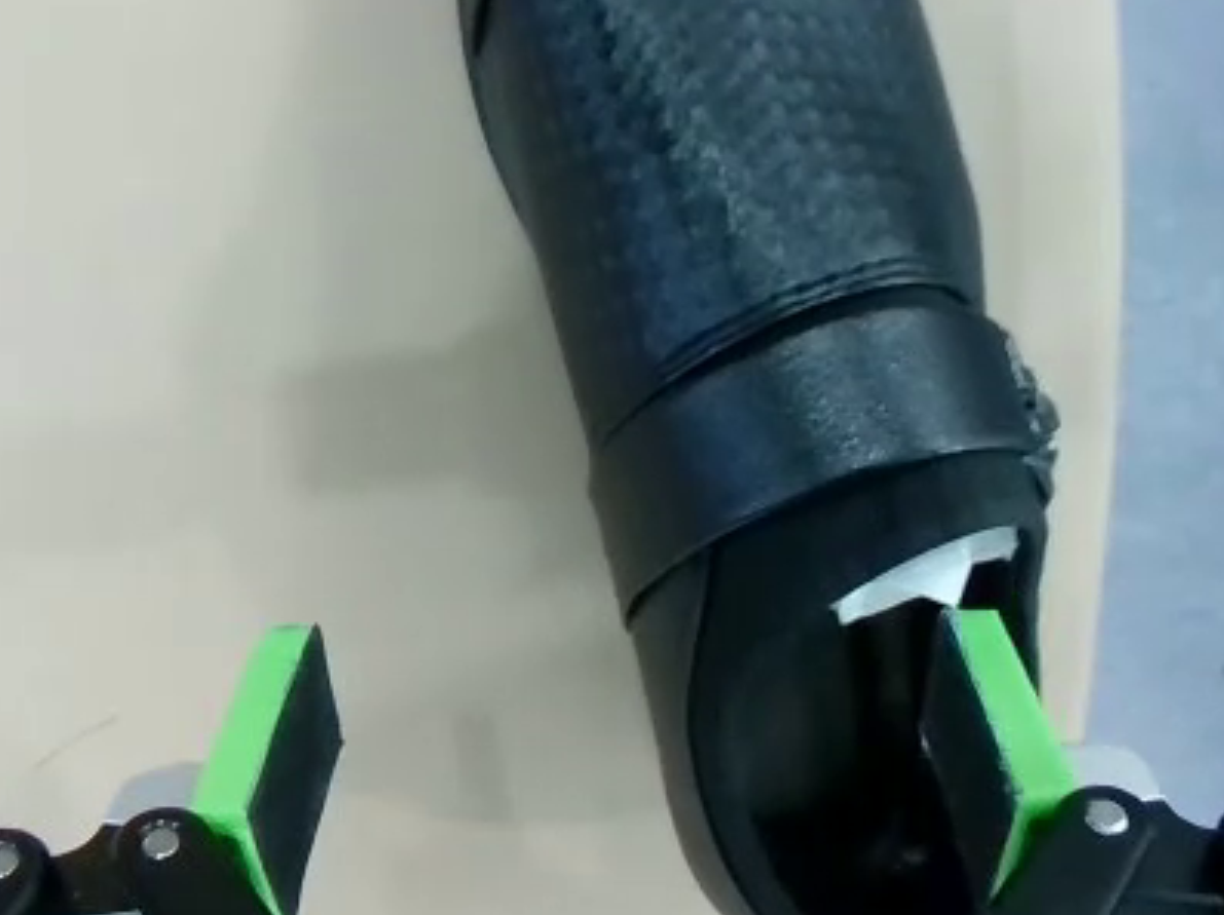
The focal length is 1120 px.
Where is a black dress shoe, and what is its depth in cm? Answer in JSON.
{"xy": [710, 93], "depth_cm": 16.2}
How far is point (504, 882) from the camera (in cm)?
26.0
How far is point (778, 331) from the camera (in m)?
0.151
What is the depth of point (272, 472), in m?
0.224
